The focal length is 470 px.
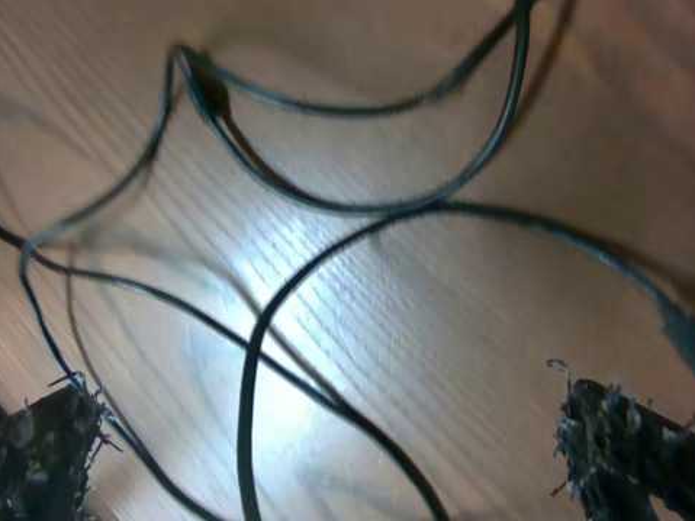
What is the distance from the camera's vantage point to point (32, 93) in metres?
0.264

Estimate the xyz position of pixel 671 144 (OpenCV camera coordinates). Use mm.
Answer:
(120, -43, 182)

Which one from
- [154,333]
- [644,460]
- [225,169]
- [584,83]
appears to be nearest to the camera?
[644,460]

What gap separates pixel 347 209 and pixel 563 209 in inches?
3.59

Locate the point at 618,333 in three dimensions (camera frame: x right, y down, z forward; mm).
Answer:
(110, 29, 198)

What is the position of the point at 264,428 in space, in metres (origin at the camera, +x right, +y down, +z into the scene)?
(-0.045, 0.092, 0.255)

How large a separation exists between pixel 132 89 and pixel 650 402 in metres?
0.285

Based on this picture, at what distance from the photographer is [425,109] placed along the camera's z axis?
0.670 feet

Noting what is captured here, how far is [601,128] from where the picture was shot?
0.614ft

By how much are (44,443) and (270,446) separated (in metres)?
0.193

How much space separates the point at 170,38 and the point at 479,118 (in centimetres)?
15.9

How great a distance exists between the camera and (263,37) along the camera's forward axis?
0.219 meters

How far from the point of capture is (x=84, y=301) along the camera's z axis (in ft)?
0.915

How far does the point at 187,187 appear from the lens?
0.803 ft

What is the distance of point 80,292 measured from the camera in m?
0.279

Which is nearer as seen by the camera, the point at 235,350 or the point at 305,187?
the point at 305,187

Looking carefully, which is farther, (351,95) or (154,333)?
(154,333)

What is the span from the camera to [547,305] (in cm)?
20.4

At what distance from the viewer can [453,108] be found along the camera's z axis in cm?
20.1

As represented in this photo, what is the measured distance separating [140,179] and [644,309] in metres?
0.248

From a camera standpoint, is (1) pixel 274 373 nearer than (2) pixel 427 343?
No

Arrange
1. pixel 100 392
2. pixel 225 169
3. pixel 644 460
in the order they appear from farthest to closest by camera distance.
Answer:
pixel 100 392
pixel 225 169
pixel 644 460

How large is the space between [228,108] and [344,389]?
0.500ft
